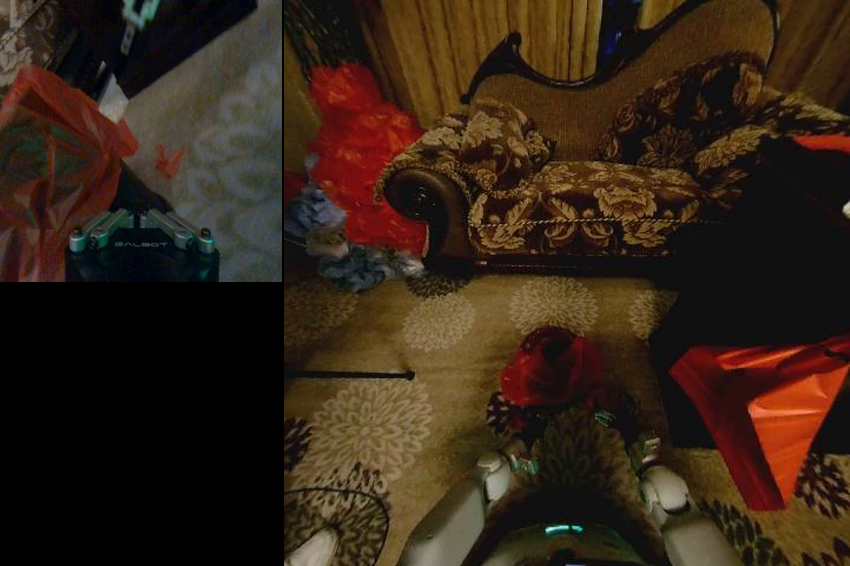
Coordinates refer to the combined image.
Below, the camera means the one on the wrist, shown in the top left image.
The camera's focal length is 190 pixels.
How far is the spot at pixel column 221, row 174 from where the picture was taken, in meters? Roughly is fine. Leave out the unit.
0.32
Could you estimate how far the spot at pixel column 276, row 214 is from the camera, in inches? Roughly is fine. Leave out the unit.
10
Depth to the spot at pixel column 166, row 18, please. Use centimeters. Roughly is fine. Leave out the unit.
52
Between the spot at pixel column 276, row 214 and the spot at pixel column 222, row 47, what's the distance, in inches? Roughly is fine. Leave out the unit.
13
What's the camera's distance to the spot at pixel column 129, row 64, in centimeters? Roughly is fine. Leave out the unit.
66
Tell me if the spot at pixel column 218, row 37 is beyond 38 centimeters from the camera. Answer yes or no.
Yes.
